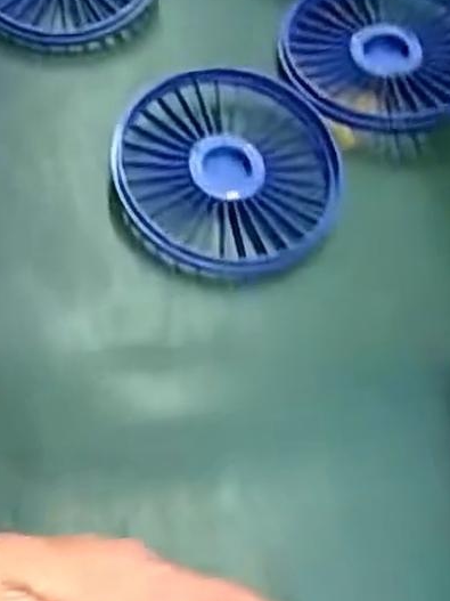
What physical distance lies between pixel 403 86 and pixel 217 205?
0.101m

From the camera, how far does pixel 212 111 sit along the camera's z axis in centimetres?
35.8

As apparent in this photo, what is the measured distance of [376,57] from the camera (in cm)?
37.1

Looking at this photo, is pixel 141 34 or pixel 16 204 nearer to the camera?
pixel 16 204

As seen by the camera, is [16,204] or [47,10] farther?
[47,10]

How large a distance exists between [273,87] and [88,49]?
0.083 meters

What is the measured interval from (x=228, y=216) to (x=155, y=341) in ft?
0.196

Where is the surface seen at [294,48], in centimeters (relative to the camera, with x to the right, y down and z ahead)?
(3.1, -11.2, 37.3)

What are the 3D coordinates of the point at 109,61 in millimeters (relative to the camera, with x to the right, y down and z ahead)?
(-50, -105, 363)

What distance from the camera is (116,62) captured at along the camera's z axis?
0.363 metres

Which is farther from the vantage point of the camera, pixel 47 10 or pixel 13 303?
pixel 47 10

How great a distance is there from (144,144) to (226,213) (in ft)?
0.140

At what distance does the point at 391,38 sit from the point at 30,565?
27.6 centimetres

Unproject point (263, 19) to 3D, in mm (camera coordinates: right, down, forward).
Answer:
(18, -127, 379)

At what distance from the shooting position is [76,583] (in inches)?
7.42

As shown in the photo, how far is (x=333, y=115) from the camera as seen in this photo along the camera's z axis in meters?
0.350

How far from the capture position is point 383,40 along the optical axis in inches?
14.66

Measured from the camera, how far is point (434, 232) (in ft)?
1.115

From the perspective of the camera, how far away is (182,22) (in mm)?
372

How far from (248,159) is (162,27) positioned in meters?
0.081

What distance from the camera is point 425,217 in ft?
1.123
